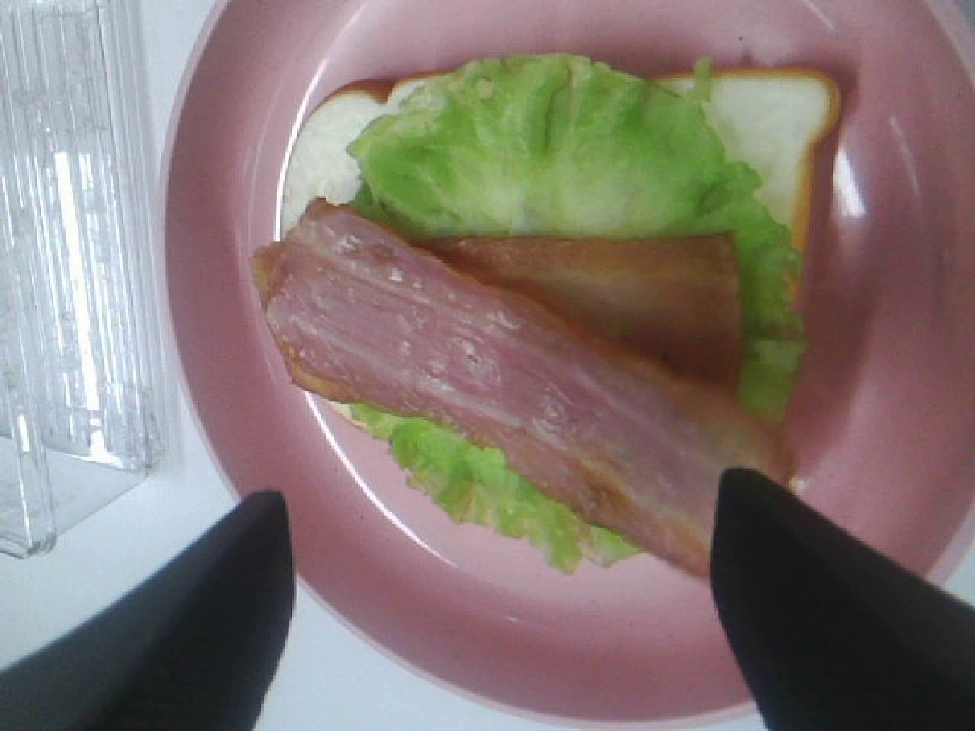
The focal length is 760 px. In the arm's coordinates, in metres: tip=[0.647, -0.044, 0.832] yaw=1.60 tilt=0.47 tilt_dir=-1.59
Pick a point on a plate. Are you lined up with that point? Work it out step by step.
Plate: pixel (620, 643)
Where the gripper would land: (589, 414)
Gap right in the image ≈ 0.007 m
Gap up in the image ≈ -0.071 m
Image right, in the arm's axes = (cos(yaw), sin(yaw)) = (cos(1.60), sin(1.60)) = (-0.029, 1.000)
Image up, in the arm's axes = (-sin(yaw), cos(yaw)) = (-1.000, -0.029)
Move = gap right * image right + gap up * image up = 0.007 * (-0.029, 1.000) + (-0.071) * (-1.000, -0.029) = (0.071, 0.009) m
Goal = tip + move = (0.647, -0.044) + (0.071, 0.009) = (0.718, -0.035) m
Distance to move = sqrt(0.071^2 + 0.009^2) = 0.072 m
Lined up (within 0.02 m)? 0.072 >= 0.02, so no
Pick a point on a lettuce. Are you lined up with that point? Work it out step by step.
Lettuce: pixel (556, 143)
Where the gripper would land: (589, 414)
Gap right in the image ≈ -0.015 m
Gap up in the image ≈ 0.054 m
Image right, in the arm's axes = (cos(yaw), sin(yaw)) = (cos(1.60), sin(1.60)) = (-0.029, 1.000)
Image up, in the arm's axes = (-sin(yaw), cos(yaw)) = (-1.000, -0.029)
Move = gap right * image right + gap up * image up = -0.015 * (-0.029, 1.000) + 0.054 * (-1.000, -0.029) = (-0.054, -0.017) m
Goal = tip + move = (0.647, -0.044) + (-0.054, -0.017) = (0.593, -0.061) m
Distance to move = sqrt((-0.054)^2 + (-0.017)^2) = 0.057 m
Lined up (within 0.02 m)? 0.057 >= 0.02, so no
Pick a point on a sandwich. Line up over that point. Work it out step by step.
Sandwich: pixel (476, 206)
Where the gripper would land: (589, 414)
Gap right in the image ≈ -0.034 m
Gap up in the image ≈ 0.040 m
Image right, in the arm's axes = (cos(yaw), sin(yaw)) = (cos(1.60), sin(1.60)) = (-0.029, 1.000)
Image up, in the arm's axes = (-sin(yaw), cos(yaw)) = (-1.000, -0.029)
Move = gap right * image right + gap up * image up = -0.034 * (-0.029, 1.000) + 0.040 * (-1.000, -0.029) = (-0.039, -0.035) m
Goal = tip + move = (0.647, -0.044) + (-0.039, -0.035) = (0.608, -0.079) m
Distance to move = sqrt((-0.039)^2 + (-0.035)^2) = 0.052 m
Lined up to begin with (within 0.02 m)? 0.052 >= 0.02, so no
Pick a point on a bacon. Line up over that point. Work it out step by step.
Bacon: pixel (381, 326)
Where the gripper would land: (589, 414)
Gap right in the image ≈ -0.052 m
Gap up in the image ≈ 0.012 m
Image right, in the arm's axes = (cos(yaw), sin(yaw)) = (cos(1.60), sin(1.60)) = (-0.029, 1.000)
Image up, in the arm's axes = (-sin(yaw), cos(yaw)) = (-1.000, -0.029)
Move = gap right * image right + gap up * image up = -0.052 * (-0.029, 1.000) + 0.012 * (-1.000, -0.029) = (-0.010, -0.052) m
Goal = tip + move = (0.647, -0.044) + (-0.010, -0.052) = (0.637, -0.096) m
Distance to move = sqrt((-0.010)^2 + (-0.052)^2) = 0.053 m
Lined up to begin with (within 0.02 m)? 0.053 >= 0.02, so no
